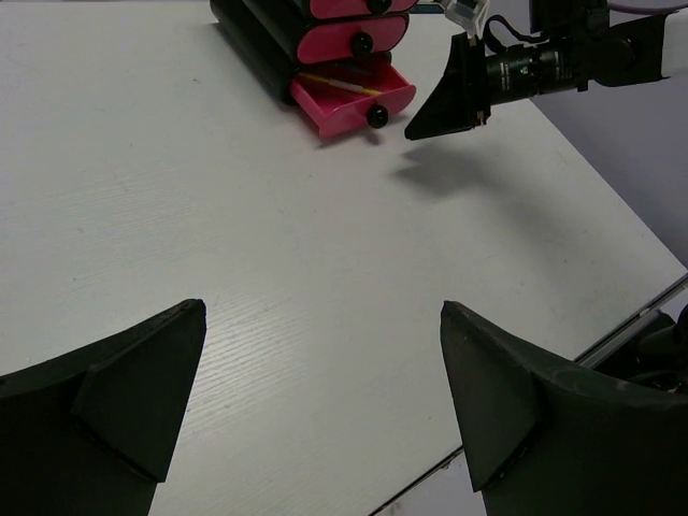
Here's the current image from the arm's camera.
- How far into the scene is pixel column 361, row 110, counting from the camera, in inches?
- Maybe 21.7 inches.
- What's the distance between pixel column 356, row 315 and pixel column 345, row 327, in inches?
- Looks like 0.8 inches.
- Tell me the distance from the camera to pixel column 660, row 334. Use inches.
- I'd say 19.5 inches.
- What's the depth to pixel column 356, row 315, in inches?
- Roughly 17.4 inches.
- Depth comparison between pixel column 189, row 488 and pixel column 345, row 327: which is farther?
- Pixel column 345, row 327 is more distant.
- how far away is pixel column 600, row 103 from the camera in this shot
Use inches.
- Depth: 29.0 inches.
- Could you estimate how far pixel column 122, row 141 is from the camera, in inches?
- Pixel column 122, row 141 sits about 18.2 inches away.
